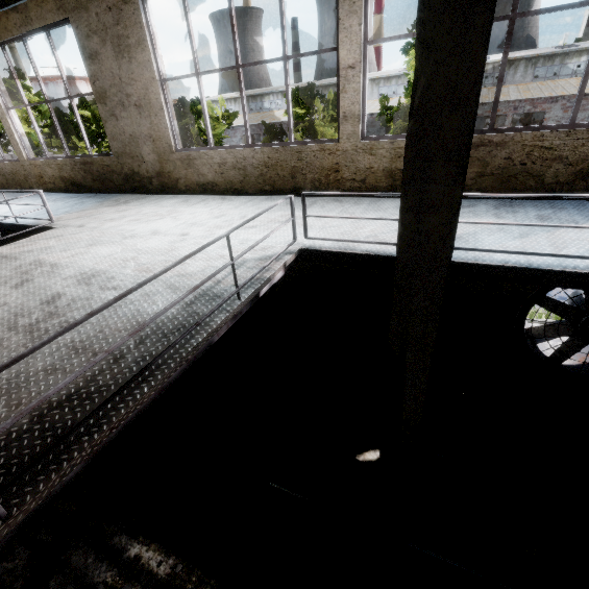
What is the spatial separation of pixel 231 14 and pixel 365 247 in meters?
4.79

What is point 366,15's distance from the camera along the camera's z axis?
4.94 meters

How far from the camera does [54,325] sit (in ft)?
9.84

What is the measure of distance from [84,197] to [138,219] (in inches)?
148

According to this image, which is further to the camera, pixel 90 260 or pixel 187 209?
pixel 187 209

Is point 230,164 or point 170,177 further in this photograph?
point 170,177

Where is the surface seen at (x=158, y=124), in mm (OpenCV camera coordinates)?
(-2921, -3647, 7107)

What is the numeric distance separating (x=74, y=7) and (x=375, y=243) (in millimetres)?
7939

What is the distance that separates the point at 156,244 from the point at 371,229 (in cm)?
306

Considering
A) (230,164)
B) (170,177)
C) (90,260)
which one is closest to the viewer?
(90,260)

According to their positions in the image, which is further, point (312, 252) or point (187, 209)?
point (187, 209)

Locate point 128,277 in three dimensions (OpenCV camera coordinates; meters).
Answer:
(-1.95, -0.20, 3.83)

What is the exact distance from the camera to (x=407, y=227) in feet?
9.88

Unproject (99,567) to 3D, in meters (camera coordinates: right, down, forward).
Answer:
(-2.90, 4.04, 4.72)

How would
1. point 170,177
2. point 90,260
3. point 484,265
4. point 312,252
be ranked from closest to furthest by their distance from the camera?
point 484,265 → point 312,252 → point 90,260 → point 170,177

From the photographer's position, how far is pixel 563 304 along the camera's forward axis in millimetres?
5734

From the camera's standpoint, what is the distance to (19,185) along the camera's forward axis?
33.5 feet

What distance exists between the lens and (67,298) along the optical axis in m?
3.47

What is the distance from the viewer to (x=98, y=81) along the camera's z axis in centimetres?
721

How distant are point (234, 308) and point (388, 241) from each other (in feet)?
7.17

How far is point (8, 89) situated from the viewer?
3137 centimetres

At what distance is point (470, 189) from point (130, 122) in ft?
23.2

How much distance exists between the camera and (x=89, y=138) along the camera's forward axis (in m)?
27.9
